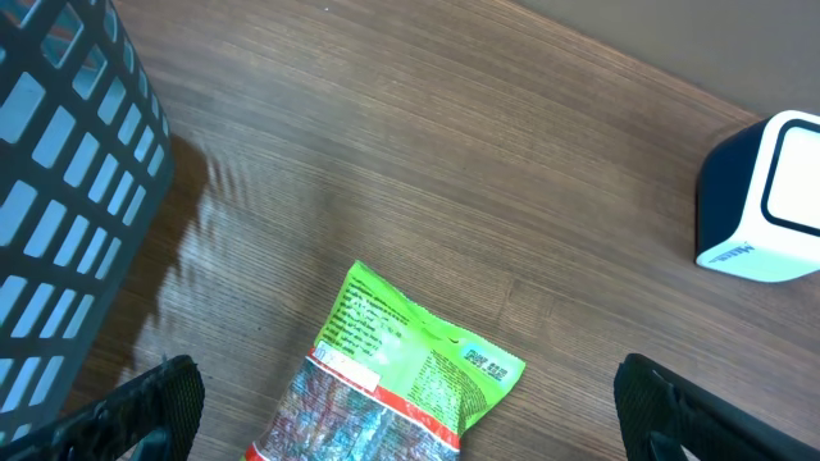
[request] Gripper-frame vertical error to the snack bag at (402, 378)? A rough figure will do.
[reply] It's 13 cm down.
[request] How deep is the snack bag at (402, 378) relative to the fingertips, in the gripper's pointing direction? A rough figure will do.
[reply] 13 cm from the fingertips.
